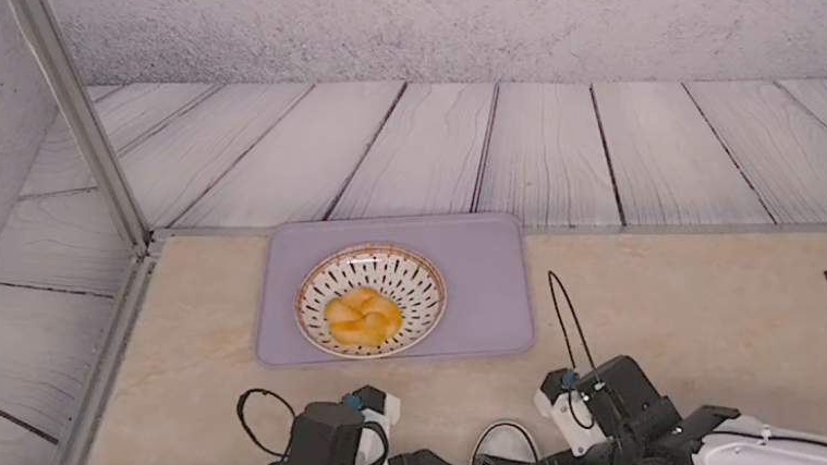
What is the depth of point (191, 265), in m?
1.217
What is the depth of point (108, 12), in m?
0.998
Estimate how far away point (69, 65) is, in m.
1.037
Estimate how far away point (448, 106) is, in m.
1.103
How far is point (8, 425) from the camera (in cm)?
94.2
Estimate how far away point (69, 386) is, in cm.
109.0
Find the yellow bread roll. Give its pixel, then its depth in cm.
(359, 318), 108.2 cm
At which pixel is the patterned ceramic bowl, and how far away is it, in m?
(359, 301), 1.106 m
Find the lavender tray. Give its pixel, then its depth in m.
(415, 283), 1.152 m
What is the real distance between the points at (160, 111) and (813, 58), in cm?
86.0
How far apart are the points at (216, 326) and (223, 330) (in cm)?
1.2
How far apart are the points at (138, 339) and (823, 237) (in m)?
1.001
